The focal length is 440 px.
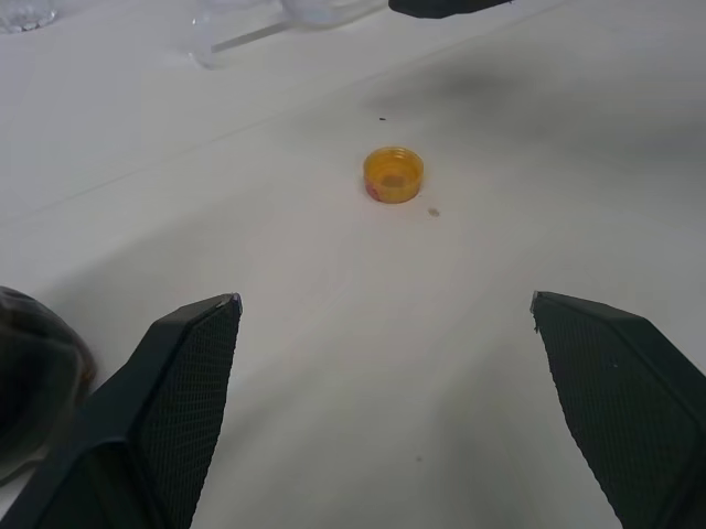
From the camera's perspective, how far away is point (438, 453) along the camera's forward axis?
0.420 ft

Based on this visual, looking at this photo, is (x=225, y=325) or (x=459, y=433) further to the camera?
(x=459, y=433)

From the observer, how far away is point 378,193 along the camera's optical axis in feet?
0.682

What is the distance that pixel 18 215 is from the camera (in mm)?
213

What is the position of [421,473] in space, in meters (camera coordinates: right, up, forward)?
(0.020, -0.060, 0.125)

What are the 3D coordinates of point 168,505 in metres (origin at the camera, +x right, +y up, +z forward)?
(-0.027, -0.035, 0.062)

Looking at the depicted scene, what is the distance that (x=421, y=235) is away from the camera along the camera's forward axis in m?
0.197

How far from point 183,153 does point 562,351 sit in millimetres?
222

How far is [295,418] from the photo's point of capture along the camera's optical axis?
0.135 meters

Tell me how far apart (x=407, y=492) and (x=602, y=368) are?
71 mm

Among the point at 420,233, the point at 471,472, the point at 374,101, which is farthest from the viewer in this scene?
the point at 374,101

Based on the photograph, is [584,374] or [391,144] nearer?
[584,374]

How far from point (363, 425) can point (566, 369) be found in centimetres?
7.0

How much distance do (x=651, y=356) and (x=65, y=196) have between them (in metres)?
0.254

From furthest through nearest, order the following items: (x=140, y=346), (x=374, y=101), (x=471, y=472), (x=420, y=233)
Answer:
1. (x=374, y=101)
2. (x=420, y=233)
3. (x=471, y=472)
4. (x=140, y=346)

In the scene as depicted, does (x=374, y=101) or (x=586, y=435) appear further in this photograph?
(x=374, y=101)

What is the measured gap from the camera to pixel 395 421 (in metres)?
0.137

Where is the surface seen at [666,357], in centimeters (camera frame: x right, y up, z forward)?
(4.9, -1.4, 6.7)

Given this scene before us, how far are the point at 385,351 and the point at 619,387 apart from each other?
91 mm

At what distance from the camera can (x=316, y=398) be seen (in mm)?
142

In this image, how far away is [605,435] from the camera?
0.074m

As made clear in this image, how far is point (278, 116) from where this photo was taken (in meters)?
0.266

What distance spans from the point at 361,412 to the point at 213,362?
0.228 ft
